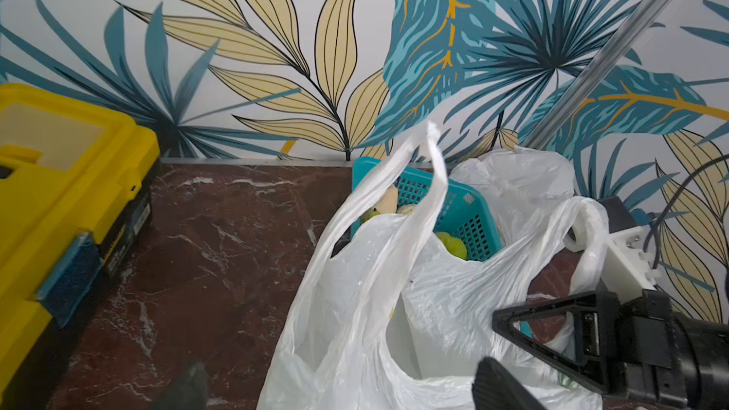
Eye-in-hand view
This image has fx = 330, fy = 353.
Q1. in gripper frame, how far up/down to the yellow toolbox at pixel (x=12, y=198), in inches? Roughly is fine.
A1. Down by 2 in

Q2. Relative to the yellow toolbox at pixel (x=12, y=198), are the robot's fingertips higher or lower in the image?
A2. Lower

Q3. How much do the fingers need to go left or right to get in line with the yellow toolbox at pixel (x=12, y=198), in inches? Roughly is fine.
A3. Left by 11 in

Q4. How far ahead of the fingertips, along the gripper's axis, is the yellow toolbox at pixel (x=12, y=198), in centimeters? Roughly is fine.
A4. Approx. 18 cm

